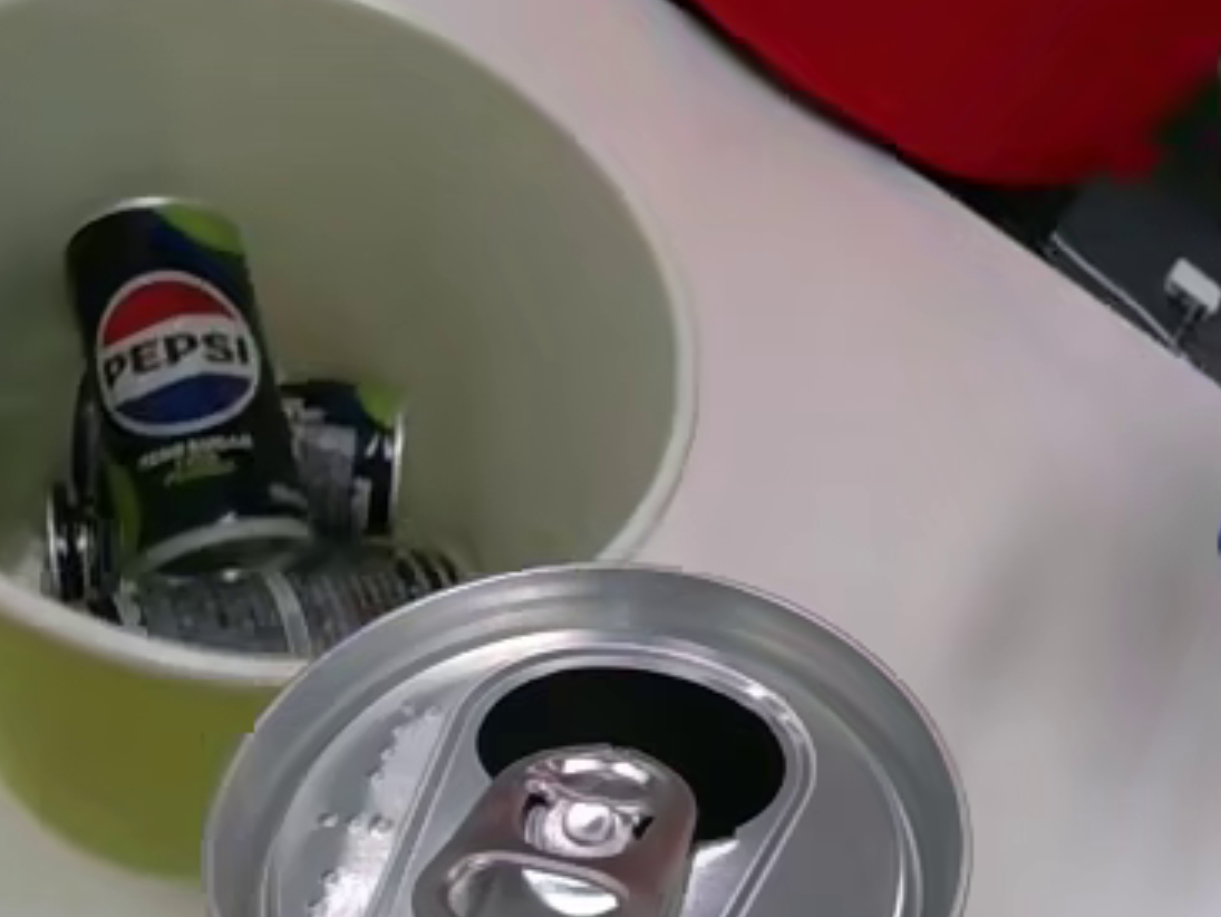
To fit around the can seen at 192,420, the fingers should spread 1.8 inches.
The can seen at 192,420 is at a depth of 14.0 inches.
